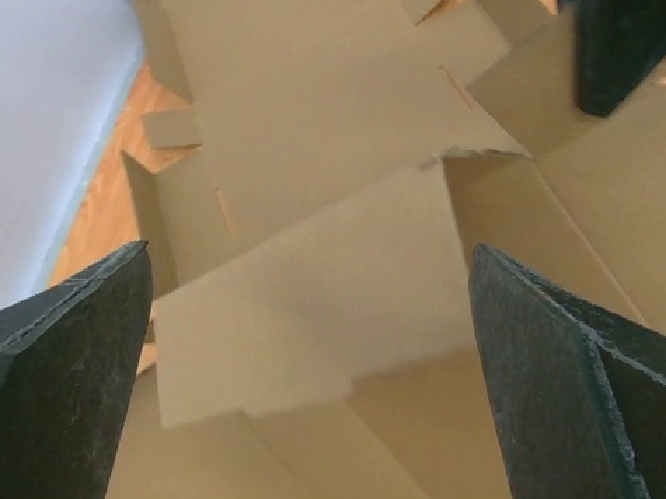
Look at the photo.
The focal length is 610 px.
the carton seen at (384, 125) offset left or right of the fingertips: 6.7 centimetres right
remaining stroke from the fingertips to the carton seen at (384, 125): 33.5 centimetres
